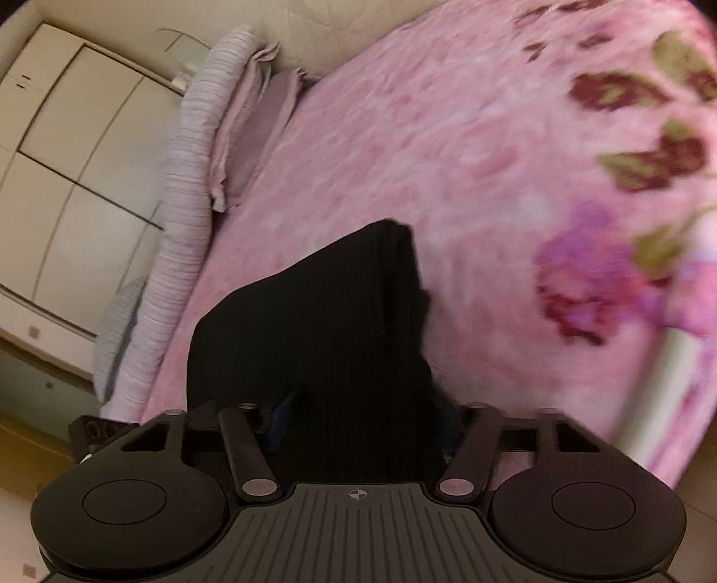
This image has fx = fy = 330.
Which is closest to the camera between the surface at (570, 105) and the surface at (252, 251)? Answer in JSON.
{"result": "surface at (570, 105)"}
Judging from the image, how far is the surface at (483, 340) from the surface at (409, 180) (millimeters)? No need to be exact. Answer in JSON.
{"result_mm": 103}
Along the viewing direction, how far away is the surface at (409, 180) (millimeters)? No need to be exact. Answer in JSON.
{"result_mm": 169}
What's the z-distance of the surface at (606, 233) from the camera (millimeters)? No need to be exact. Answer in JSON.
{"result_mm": 80}
